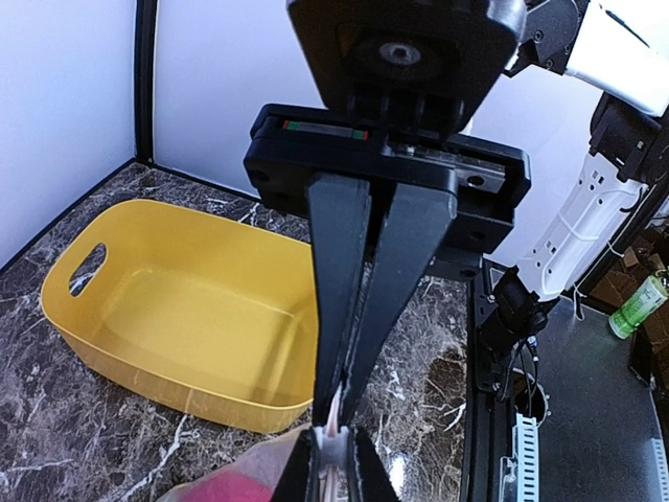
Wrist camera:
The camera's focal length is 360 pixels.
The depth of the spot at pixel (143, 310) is 426 millimeters.
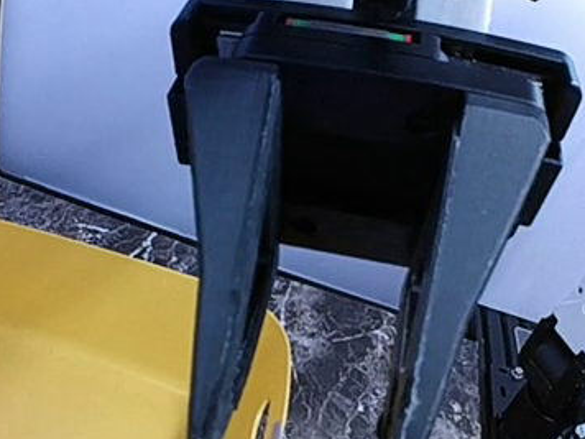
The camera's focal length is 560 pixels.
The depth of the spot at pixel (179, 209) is 736 millimeters.
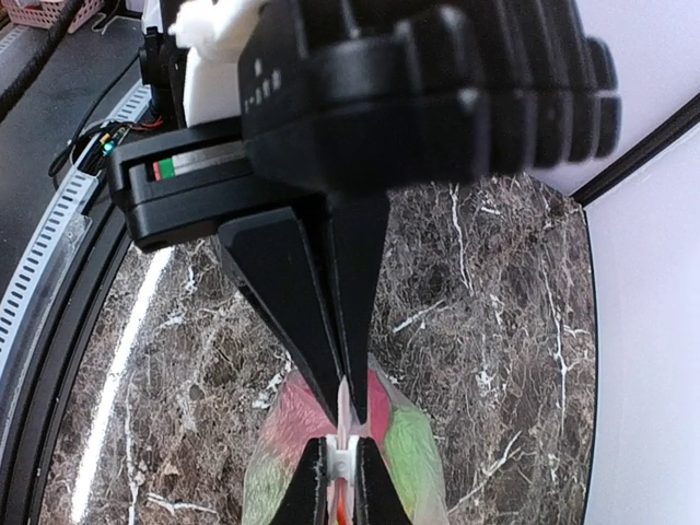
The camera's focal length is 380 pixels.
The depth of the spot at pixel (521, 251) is 547 millimeters.
